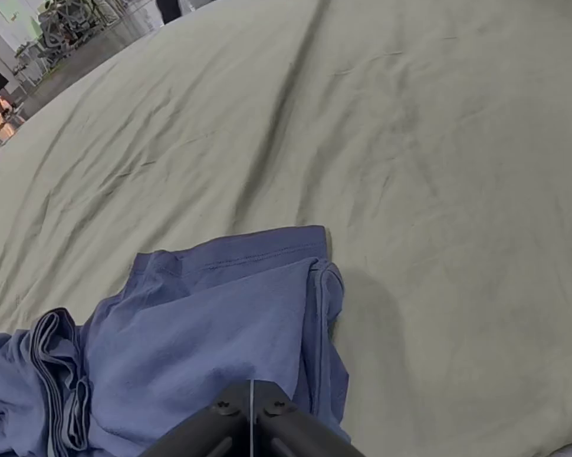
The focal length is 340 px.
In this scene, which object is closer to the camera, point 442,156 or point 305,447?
point 305,447

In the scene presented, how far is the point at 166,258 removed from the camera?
9.97 inches

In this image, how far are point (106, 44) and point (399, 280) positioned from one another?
5.242 metres

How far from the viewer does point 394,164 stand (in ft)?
0.840

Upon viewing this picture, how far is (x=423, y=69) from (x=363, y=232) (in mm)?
218

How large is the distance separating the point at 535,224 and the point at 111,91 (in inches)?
30.46

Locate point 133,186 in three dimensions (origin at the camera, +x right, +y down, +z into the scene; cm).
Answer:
(-17.5, -5.1, 35.9)

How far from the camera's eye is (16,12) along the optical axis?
422.0 centimetres

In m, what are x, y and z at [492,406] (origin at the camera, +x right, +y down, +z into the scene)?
(0.112, 0.091, 0.141)

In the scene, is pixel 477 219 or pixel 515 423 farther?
pixel 477 219

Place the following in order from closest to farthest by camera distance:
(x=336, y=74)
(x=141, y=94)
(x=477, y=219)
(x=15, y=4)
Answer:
(x=477, y=219)
(x=336, y=74)
(x=141, y=94)
(x=15, y=4)

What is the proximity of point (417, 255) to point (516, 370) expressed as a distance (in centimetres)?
9.4

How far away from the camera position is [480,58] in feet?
1.000

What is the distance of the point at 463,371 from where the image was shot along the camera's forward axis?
157 millimetres

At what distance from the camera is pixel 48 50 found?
4.582 meters

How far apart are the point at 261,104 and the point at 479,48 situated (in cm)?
26.8

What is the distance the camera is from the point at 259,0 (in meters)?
0.677

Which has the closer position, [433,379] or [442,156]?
[433,379]

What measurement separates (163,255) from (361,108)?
22.6cm

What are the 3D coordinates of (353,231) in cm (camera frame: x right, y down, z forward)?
(4.7, 0.2, 23.2)

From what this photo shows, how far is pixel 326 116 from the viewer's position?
316 mm

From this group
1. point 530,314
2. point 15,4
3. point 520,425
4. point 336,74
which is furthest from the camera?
point 15,4

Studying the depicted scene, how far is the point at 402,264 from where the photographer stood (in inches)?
8.12
